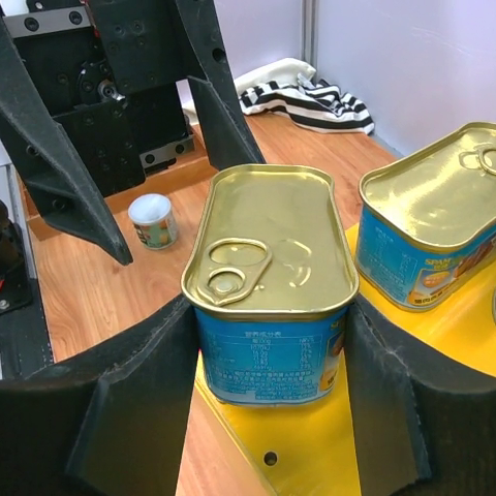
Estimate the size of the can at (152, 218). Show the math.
True size ≈ 9.3 cm
Endpoints: (146, 194), (160, 248)
Size in the image = √((160 − 146)² + (248 − 194)²) = 56 px
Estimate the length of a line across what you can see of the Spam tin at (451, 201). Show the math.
True size ≈ 6.5 cm
Endpoints: (413, 154), (495, 257)
Size in the image = √((495 − 413)² + (257 − 154)²) = 132 px
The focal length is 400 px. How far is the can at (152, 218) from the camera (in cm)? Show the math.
Depth = focal length × true size ÷ size in the image = 400 × 9.3 ÷ 56 = 66.4 cm
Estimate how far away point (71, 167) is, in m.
0.170
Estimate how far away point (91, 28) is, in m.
0.201
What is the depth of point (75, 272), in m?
0.653
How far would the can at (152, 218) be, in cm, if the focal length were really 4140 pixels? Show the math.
Depth = focal length × true size ÷ size in the image = 4140 × 9.3 ÷ 56 = 687.5 cm
